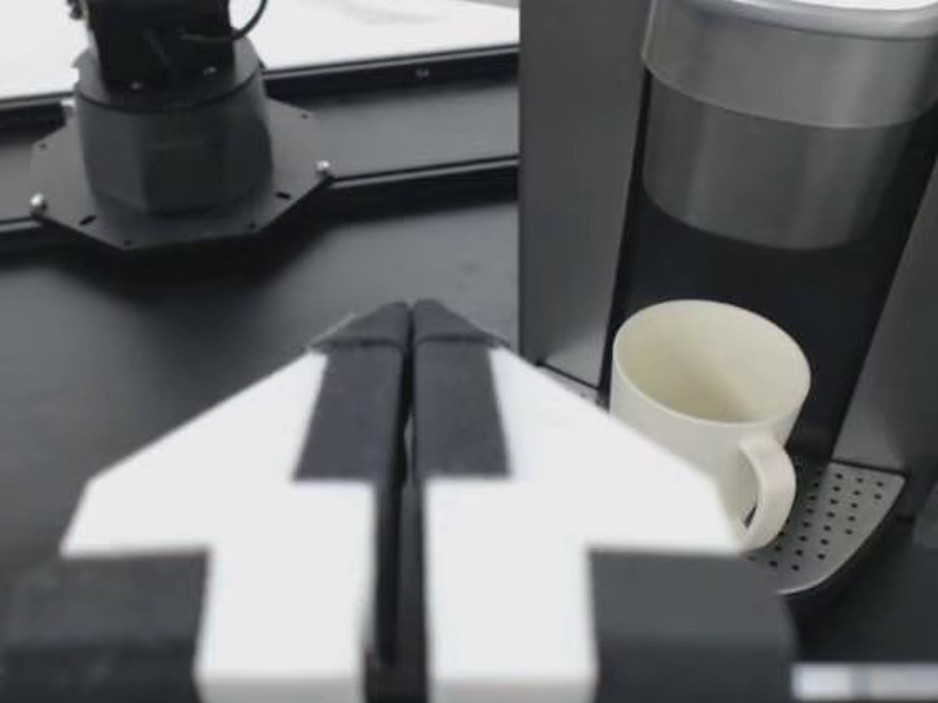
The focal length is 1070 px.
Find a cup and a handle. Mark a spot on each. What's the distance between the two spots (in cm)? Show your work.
Cup: at (710, 379), depth ≈ 48.9 cm
Handle: at (776, 480), depth ≈ 41.2 cm
Gap in the image plane ≈ 3.6 cm
Depth gap = 48.9 − 41.2 = 7.7 cm
Total distance = √(gap in the image plane² + depth gap²) = √(3.6² + 7.7²) = 8.5 cm
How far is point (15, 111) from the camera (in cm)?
82.0
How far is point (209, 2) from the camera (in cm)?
64.6
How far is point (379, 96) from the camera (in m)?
0.860
